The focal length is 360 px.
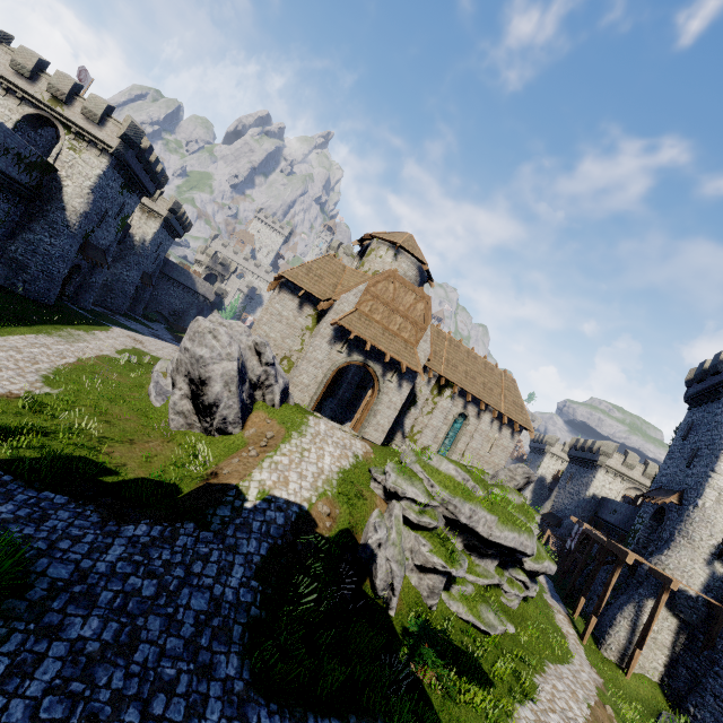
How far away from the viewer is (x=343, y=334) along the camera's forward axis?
19953 millimetres

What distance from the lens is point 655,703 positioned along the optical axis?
1875cm

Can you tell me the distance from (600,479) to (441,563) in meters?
44.5

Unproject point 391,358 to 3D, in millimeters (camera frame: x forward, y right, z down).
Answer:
(20953, 1735, -164)

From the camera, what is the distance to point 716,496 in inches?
883

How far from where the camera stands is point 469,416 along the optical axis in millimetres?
26391

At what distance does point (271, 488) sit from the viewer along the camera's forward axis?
1224 centimetres

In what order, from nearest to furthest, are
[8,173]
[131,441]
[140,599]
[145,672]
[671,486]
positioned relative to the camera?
[145,672] < [140,599] < [131,441] < [8,173] < [671,486]

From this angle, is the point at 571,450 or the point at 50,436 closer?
the point at 50,436

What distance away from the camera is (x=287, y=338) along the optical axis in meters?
22.0

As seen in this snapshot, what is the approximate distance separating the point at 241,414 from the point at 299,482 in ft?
14.8

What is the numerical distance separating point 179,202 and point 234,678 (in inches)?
2177

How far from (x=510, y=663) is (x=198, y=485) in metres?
13.0

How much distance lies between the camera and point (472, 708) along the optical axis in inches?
403

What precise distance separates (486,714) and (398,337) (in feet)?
51.5

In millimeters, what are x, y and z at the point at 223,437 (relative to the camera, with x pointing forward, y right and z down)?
(15703, -6011, 3312)

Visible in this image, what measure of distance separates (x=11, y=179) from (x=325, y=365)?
2709cm

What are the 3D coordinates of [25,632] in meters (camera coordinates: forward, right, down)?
(5.87, -5.45, 4.39)

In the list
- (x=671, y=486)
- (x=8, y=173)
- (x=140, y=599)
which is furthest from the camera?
(x=671, y=486)

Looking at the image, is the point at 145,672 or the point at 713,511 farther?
the point at 713,511

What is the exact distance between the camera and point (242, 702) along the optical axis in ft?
22.5

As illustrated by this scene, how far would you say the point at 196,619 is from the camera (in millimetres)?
7633

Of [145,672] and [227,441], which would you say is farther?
[227,441]
